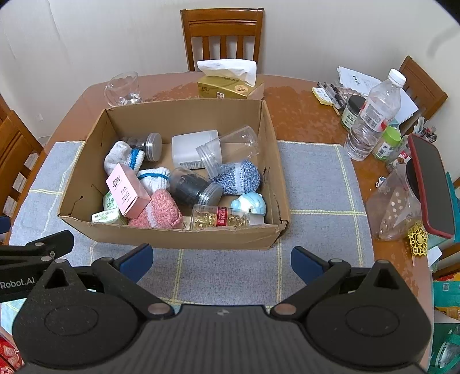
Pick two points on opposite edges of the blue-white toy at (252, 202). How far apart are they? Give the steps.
True size: about 4.5 cm
Edge pixels: (234, 200), (265, 204)
Size in pixels = sqrt((265 - 234)^2 + (204 - 200)^2) = 31 px
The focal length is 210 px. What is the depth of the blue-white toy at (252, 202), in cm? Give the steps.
Distance = focal length * true size / size in pixels = 210 * 4.5 / 31 = 30.5 cm
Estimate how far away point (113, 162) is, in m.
0.31
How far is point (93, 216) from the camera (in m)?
0.26
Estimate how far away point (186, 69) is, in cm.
100.5
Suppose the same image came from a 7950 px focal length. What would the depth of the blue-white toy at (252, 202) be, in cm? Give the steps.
Distance = focal length * true size / size in pixels = 7950 * 4.5 / 31 = 1154.0 cm
